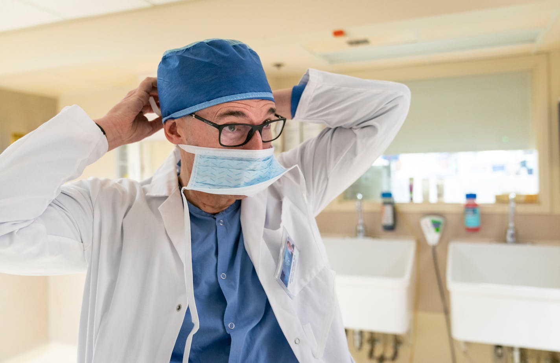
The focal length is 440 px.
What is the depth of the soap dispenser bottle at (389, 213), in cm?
227.1
